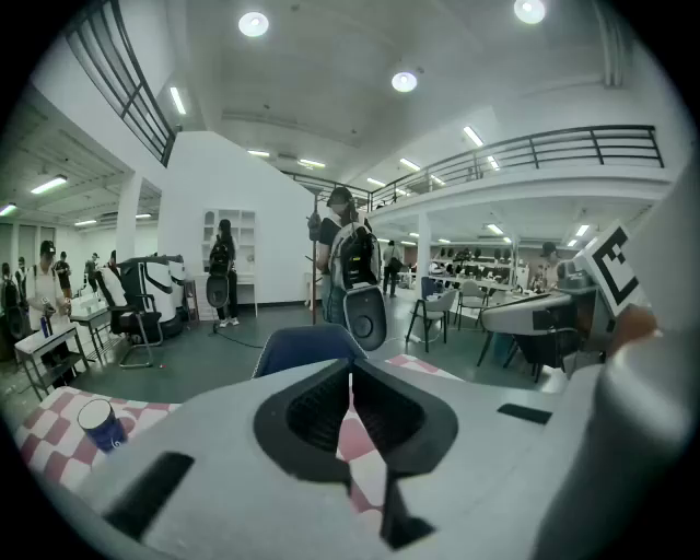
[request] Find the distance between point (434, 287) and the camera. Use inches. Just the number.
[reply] 108.5
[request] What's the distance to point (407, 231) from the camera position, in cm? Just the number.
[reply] 499.7
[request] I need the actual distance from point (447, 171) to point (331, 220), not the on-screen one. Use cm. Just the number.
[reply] 435.8
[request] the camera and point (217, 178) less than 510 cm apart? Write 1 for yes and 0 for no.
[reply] 1
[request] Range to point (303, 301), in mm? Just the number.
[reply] 3482
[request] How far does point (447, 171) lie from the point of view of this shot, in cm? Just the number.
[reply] 347.9
